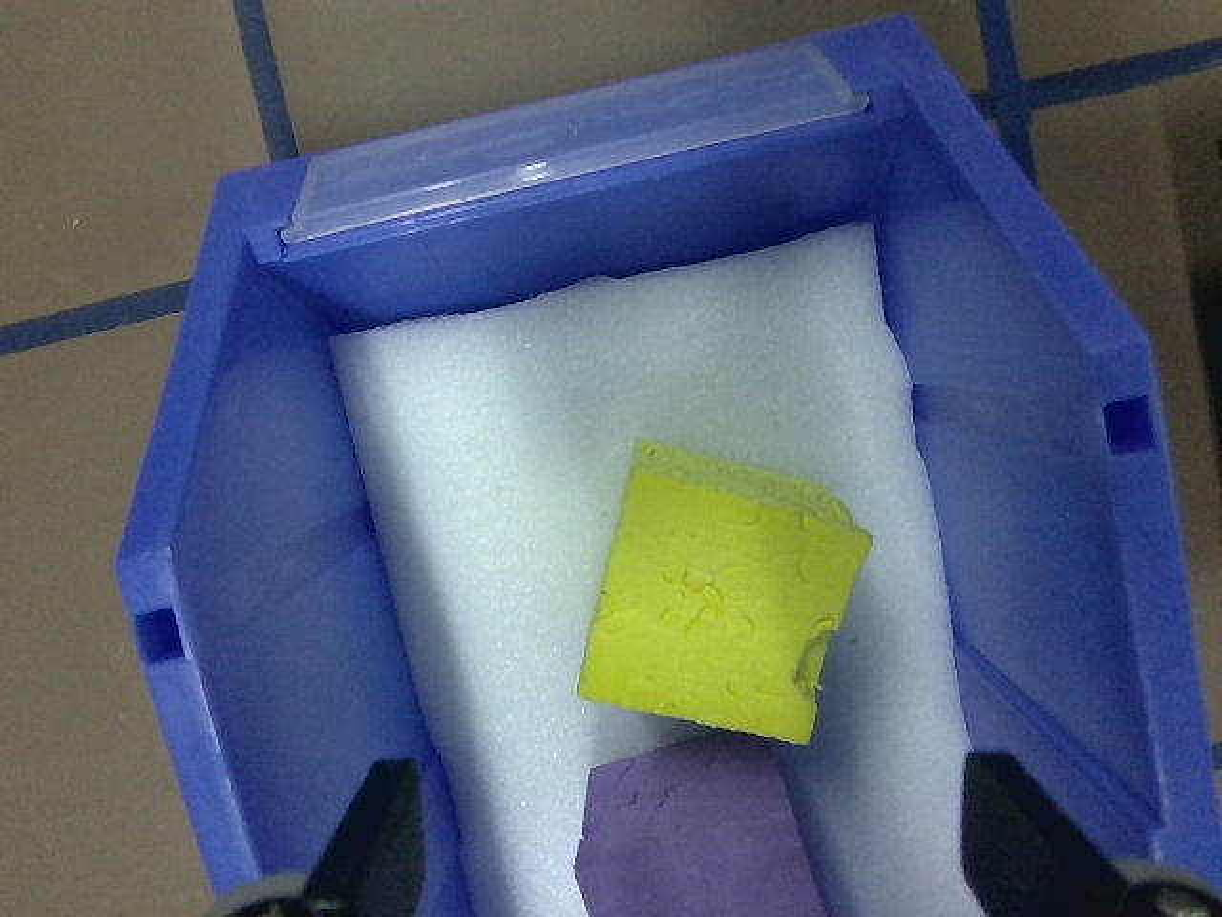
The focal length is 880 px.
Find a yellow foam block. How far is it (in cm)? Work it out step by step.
Position in the image: (724, 595)
Edges: (605, 567), (840, 622)
Apparent size = sqrt((840 - 605)^2 + (622 - 567)^2) = 241 px
Actual size: about 6.0 cm
Distance from the camera = focal length * actual size / apparent size = 880 * 6.0 / 241 = 21.9 cm
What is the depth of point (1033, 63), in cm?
28.6
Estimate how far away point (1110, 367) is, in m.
0.16
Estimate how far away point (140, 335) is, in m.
0.31
